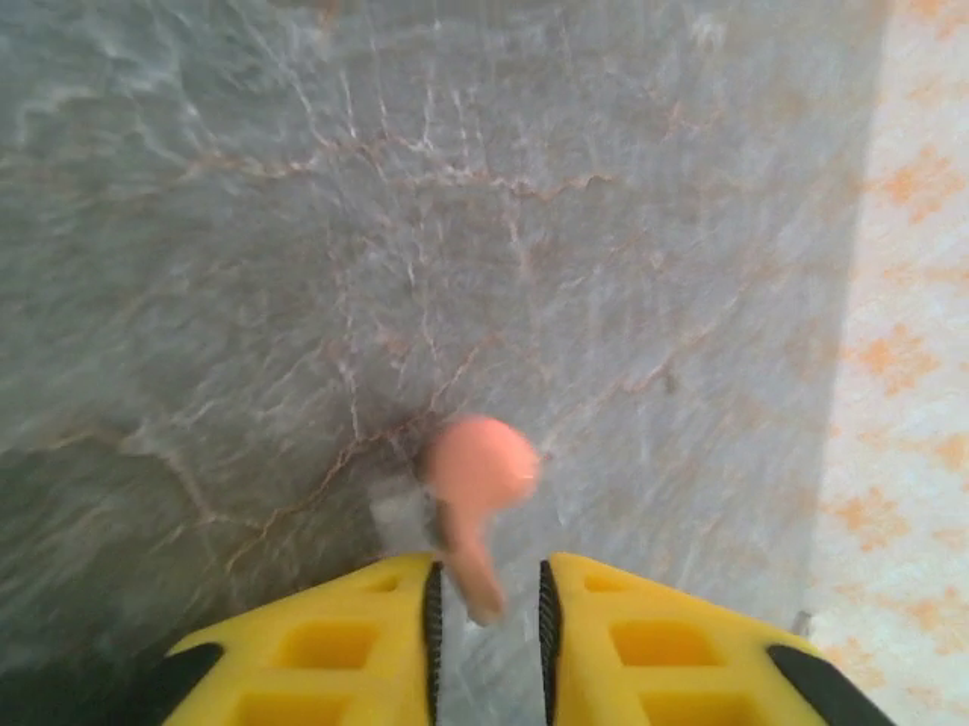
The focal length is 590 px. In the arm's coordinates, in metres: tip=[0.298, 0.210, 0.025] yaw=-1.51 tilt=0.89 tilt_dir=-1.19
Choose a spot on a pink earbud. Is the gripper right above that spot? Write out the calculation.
Pink earbud: pixel (480, 468)
Spot straight below the gripper: (456, 562)
Gap right in the image ≈ 0.005 m
Gap up in the image ≈ 0.016 m
Image right, in the arm's axes = (cos(yaw), sin(yaw)) = (cos(-1.51), sin(-1.51)) = (0.061, -0.998)
Image up, in the arm's axes = (-sin(yaw), cos(yaw)) = (0.998, 0.061)
Move = gap right · image right + gap up · image up = 0.005 · (0.061, -0.998) + 0.016 · (0.998, 0.061) = (0.016, -0.004) m
New position = tip + move = (0.298, 0.210) + (0.016, -0.004) = (0.314, 0.206) m
Distance to move = √(0.016² + (-0.004)²) = 0.016 m
Lined up (within 0.02 m)? 0.016 < 0.02, so yes
